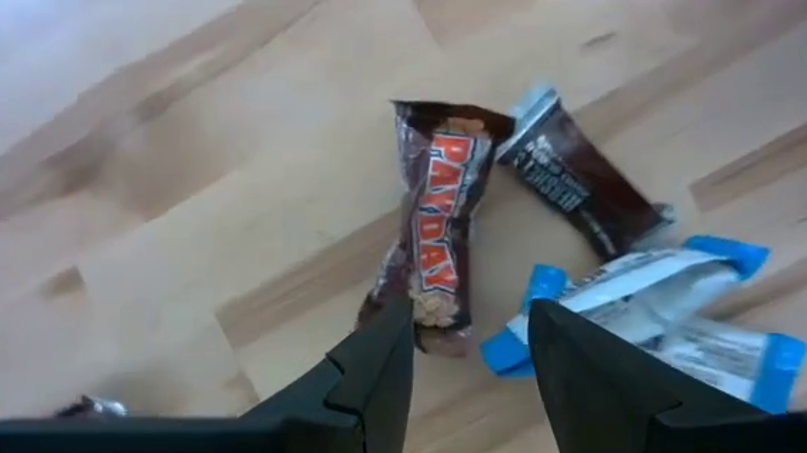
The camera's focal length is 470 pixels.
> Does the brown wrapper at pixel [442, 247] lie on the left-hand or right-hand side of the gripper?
left
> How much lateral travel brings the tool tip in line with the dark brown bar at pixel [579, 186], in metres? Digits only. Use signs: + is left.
-0.037
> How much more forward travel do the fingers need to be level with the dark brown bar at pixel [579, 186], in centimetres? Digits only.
6.0
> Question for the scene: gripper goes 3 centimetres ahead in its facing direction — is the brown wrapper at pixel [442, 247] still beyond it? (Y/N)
Y
